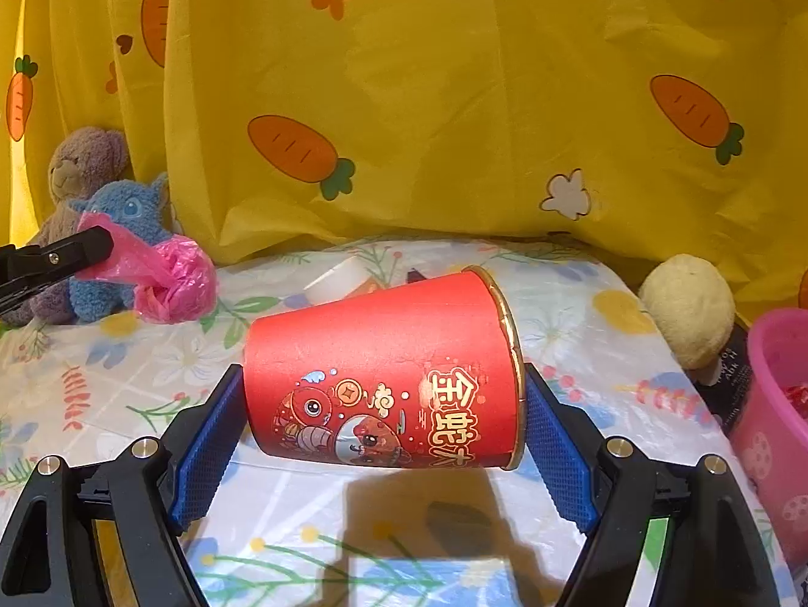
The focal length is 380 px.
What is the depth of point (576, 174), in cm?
36.0
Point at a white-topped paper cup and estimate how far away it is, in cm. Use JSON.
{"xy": [337, 279], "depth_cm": 28.4}
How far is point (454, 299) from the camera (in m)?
0.117
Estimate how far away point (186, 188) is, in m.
0.439
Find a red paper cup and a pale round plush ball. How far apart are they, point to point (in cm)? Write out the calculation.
Red paper cup: pixel (383, 371), depth ≈ 10.6 cm
Pale round plush ball: pixel (688, 307), depth ≈ 31.9 cm
Gap across the image ≈ 34.7 cm
Depth gap = 31.9 - 10.6 = 21.3 cm
Total distance = √(gap across the image² + depth gap²) = √(34.7² + 21.3²) = 40.7 cm
